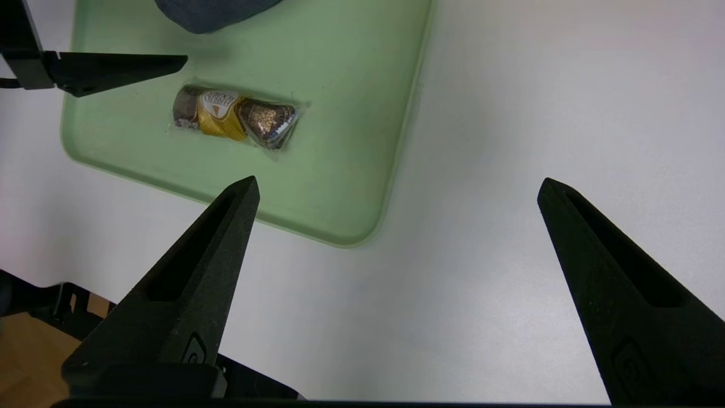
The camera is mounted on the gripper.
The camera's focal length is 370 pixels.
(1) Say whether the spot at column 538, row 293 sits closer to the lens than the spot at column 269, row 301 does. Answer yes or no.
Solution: yes
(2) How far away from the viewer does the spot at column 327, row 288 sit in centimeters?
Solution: I'd estimate 31.9 cm.
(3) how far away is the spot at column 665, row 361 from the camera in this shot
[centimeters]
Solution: 5.9 cm or so.
